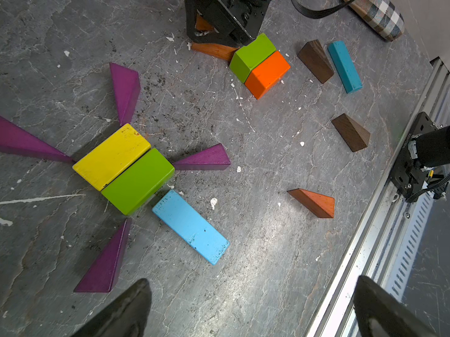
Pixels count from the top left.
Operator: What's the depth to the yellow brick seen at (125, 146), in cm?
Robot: roughly 19.5 cm
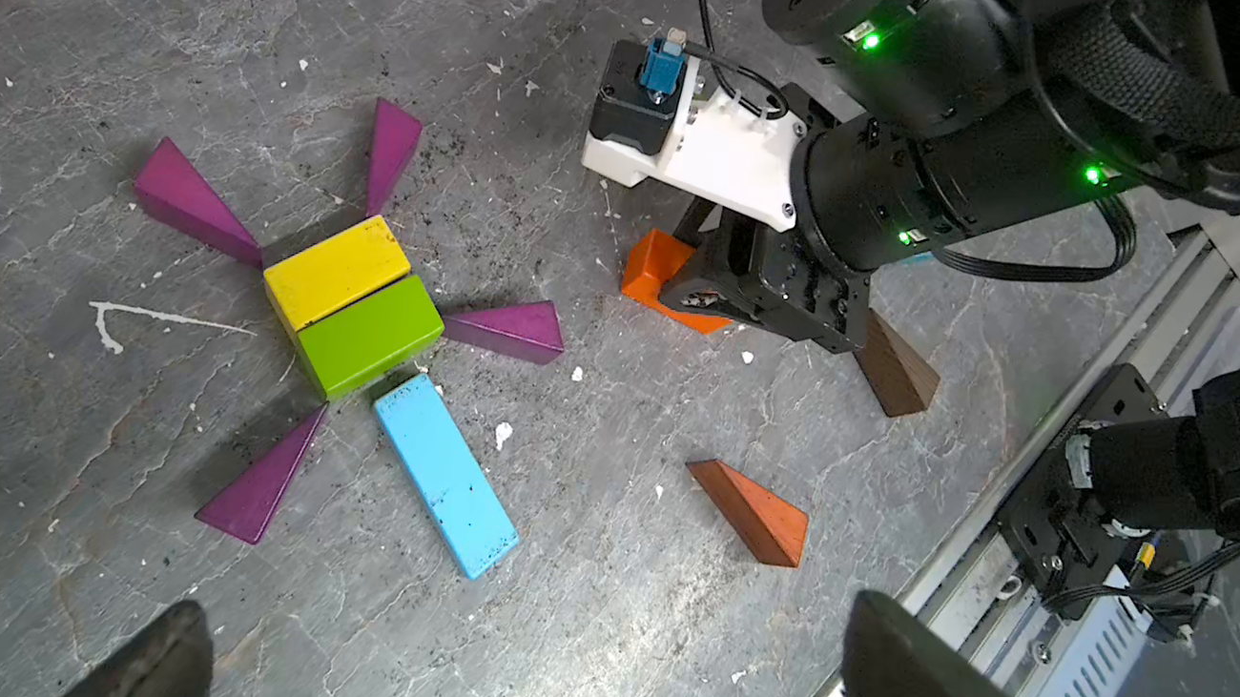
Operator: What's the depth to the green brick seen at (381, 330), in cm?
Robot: roughly 28.7 cm
